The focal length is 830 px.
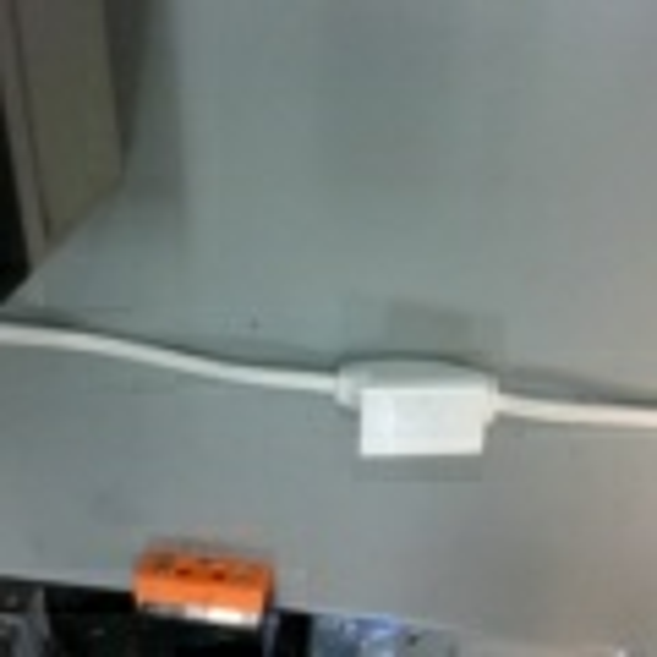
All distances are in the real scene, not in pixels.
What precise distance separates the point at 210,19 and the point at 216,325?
107 mm

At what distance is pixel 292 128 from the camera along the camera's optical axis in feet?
0.884

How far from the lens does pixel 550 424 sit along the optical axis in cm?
31.3

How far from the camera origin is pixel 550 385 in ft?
0.994

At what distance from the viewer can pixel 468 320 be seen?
29.5 cm

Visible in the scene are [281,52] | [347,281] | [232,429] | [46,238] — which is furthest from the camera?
[232,429]

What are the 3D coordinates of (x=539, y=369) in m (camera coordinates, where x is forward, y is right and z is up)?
(0.301, 0.067, -0.005)

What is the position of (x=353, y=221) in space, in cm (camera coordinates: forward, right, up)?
(28.3, -0.1, 4.5)

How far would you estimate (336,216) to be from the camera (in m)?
0.282

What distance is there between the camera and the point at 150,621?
14.65 inches

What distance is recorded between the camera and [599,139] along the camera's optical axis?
259 millimetres

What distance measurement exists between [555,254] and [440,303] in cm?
4.3

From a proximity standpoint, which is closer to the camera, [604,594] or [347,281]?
[347,281]

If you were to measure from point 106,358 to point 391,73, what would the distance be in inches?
6.11

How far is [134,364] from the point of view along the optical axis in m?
0.324

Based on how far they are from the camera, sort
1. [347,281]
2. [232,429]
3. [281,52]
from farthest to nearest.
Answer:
[232,429] → [347,281] → [281,52]

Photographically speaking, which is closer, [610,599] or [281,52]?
[281,52]

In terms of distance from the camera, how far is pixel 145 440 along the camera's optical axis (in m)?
0.342

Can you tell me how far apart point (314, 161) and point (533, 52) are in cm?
7.6

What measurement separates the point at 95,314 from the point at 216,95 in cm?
9.8

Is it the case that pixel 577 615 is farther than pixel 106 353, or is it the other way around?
pixel 577 615

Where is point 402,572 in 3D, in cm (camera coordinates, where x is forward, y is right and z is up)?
(36.1, 2.0, -9.4)

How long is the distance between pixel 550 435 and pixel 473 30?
149 millimetres
